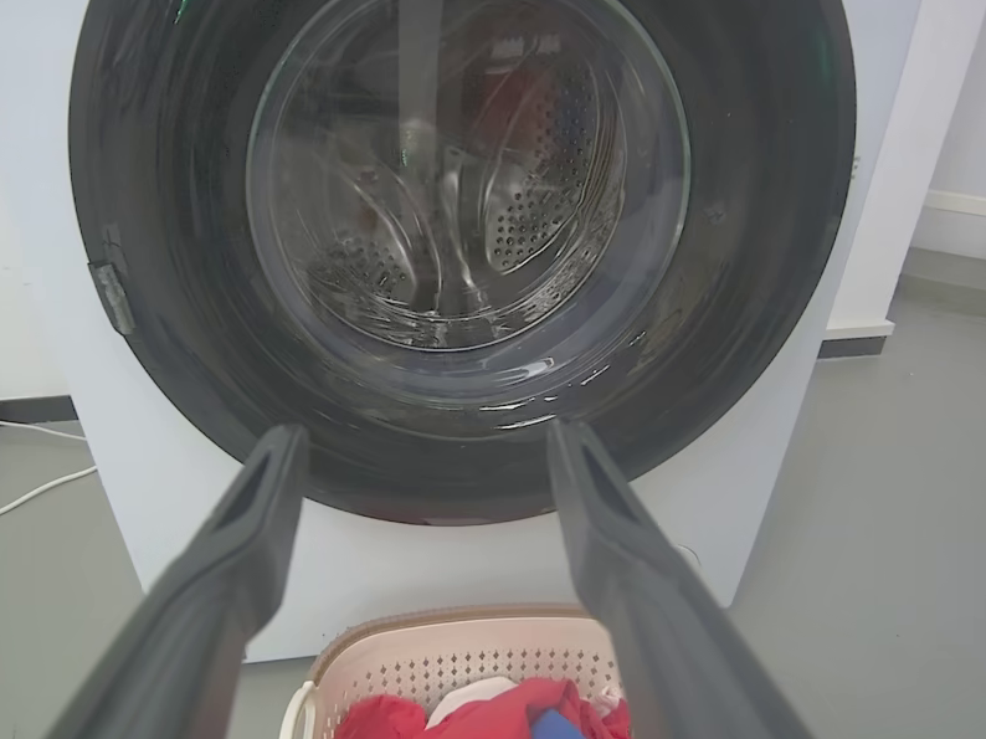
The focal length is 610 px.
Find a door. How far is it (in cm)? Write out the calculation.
Pixel: (163, 281)
Edge pixels: (86, 247), (828, 247)
Size in pixels = 828 - 86 = 742 px
Physical size ≈ 48.0 cm
Depth = focal length · physical size / size in pixels = 610 · 48.0 / 742 = 39.5 cm
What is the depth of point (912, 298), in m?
1.481
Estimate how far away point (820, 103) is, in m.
0.362
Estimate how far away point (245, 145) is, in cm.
38.6
